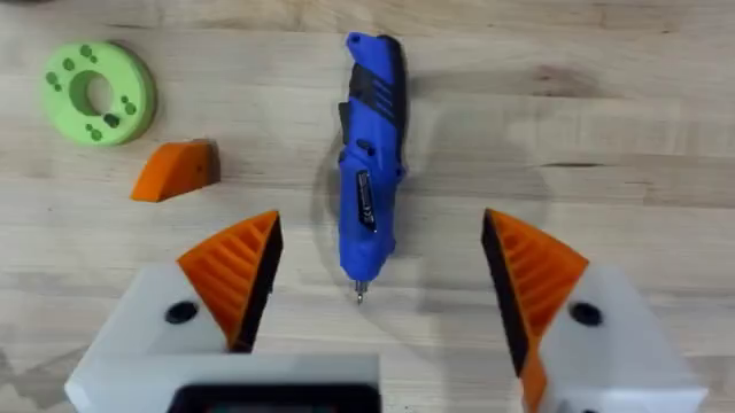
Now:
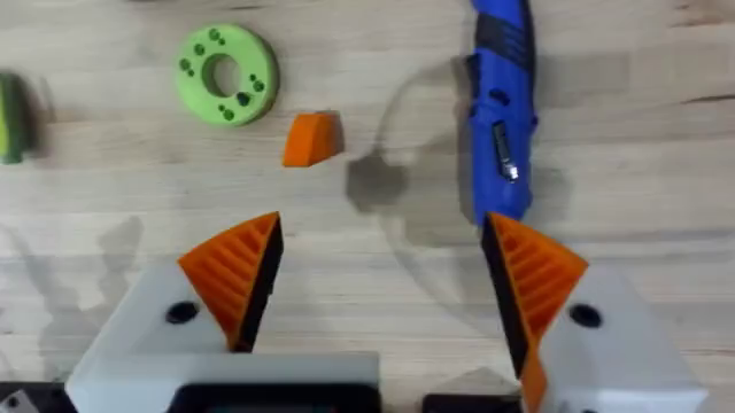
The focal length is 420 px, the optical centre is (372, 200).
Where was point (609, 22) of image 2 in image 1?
[478, 84]
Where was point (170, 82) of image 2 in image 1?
[39, 92]
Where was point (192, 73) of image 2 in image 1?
[59, 88]
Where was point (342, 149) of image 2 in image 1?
[218, 180]
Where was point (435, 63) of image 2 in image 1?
[317, 104]
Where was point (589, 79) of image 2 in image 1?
[459, 136]
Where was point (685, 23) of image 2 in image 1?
[544, 94]
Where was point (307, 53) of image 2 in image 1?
[187, 80]
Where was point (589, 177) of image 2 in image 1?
[455, 227]
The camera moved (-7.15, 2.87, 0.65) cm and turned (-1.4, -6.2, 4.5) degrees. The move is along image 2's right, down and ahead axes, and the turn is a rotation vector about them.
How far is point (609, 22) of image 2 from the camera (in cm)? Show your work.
Match in image 1: (478, 84)
Lens distortion: small
With the camera's turn undone = (478, 84) rotated by (1.4, 6.2, -4.5) degrees = (518, 59)
Disparity in x = 518 − 609 = -91 px
Pixels from centre = 518 − 372 = 146 px
Depth = (focal length × move right − pixels from centre × move ahead) ÷ disparity = (420 × (-7.15) − 146 × 0.65) ÷ (-91) = (-3003 − 94.9) ÷ (-91) = -3097.9 ÷ (-91) = 34.0 cm
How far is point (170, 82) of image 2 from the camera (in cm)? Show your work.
Match in image 1: (39, 92)
Lens distortion: small
With the camera's turn undone = (39, 92) rotated by (1.4, 6.2, -4.5) degrees = (99, 113)
Disparity in x = 99 − 170 = -71 px
Pixels from centre = 99 − 372 = -273 px
Depth = (focal length × move right − pixels from centre × move ahead) ÷ disparity = (420 × (-7.15) − (-273) × 0.65) ÷ (-71) = (-3003 − (-177.45)) ÷ (-71) = -2825.55 ÷ (-71) = 39.8 cm
